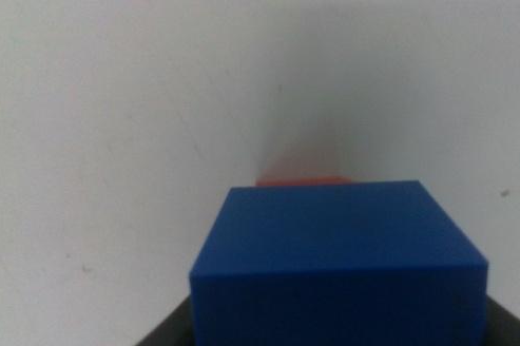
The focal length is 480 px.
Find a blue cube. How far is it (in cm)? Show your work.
Position in the image: (340, 270)
Endpoints: (190, 280), (485, 280)
Apparent size = 485 - 190 = 295 px
Actual size: about 6.3 cm
Depth = focal length * actual size / apparent size = 480 * 6.3 / 295 = 10.3 cm
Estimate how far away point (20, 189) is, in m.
0.24
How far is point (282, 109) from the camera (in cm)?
25.9
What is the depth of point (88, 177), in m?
0.25
